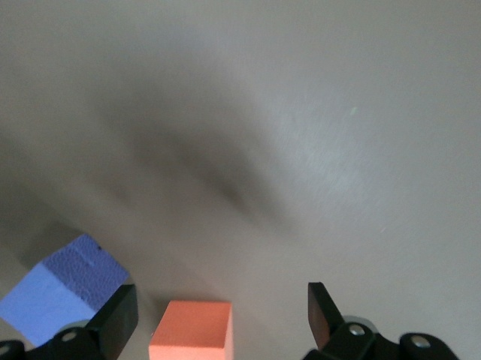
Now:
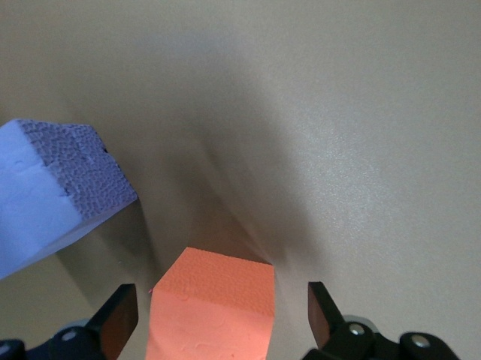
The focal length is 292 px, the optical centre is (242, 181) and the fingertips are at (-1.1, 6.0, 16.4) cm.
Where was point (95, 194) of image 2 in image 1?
[100, 290]
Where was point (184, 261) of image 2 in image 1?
[168, 315]
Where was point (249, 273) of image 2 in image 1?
[212, 314]
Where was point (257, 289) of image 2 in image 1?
[216, 327]
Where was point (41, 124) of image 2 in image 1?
[55, 255]
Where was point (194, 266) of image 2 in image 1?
[175, 318]
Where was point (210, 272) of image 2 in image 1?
[186, 320]
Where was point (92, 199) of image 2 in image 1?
[99, 294]
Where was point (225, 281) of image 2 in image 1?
[196, 326]
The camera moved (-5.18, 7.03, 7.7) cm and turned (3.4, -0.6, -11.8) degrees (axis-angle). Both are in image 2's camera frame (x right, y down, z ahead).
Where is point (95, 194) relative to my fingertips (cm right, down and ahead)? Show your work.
Same point in image 1: (100, 290)
Lens distortion: small
Without the rotation = (100, 290) rotated by (-3.4, 0.6, 11.8) degrees = (79, 278)
Shift in y = 278 − 194 = 84 px
Pixels from centre = 278 − 181 = 97 px
Depth = (focal length × move down − pixels from centre × move ahead) / shift = (292 × 7.03 − 97 × 7.7) / 84 = (2052.76 − 746.9) / 84 = 1305.86 / 84 = 15.5 cm
Right of the camera = (x − centre x) × depth / focal length = (95 − 242) × 15.5 / 292 = -7.8 cm
Down from the camera = (y − centre y) × depth / focal length = (194 − 181) × 15.5 / 292 = 0.7 cm
Offset = (right, down, depth) − fingertips = (-7.8, 0.7, 15.5) − (-1.1, 6.0, 16.4) = (-6.7, -5.3, -0.9) cm
If I closed now, would that point be between the fingertips? no
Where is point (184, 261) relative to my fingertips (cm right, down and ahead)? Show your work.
Same point in image 1: (168, 315)
Lens distortion: small
Without the rotation = (168, 315) rotated by (-3.4, 0.6, 11.8) degrees = (141, 318)
Shift in y = 318 − 261 = 57 px
Pixels from centre = 318 − 181 = 137 px
Depth = (focal length × move down − pixels from centre × move ahead) / shift = (292 × 7.03 − 137 × 7.7) / 57 = (2052.76 − 1054.9) / 57 = 997.86 / 57 = 17.5 cm
Right of the camera = (x − centre x) × depth / focal length = (184 − 242) × 17.5 / 292 = -3.5 cm
Down from the camera = (y − centre y) × depth / focal length = (261 − 181) × 17.5 / 292 = 4.8 cm
Offset = (right, down, depth) − fingertips = (-3.5, 4.8, 17.5) − (-1.1, 6.0, 16.4) = (-2.4, -1.2, 1.1) cm
If I closed now, would that point be between the fingertips? maybe
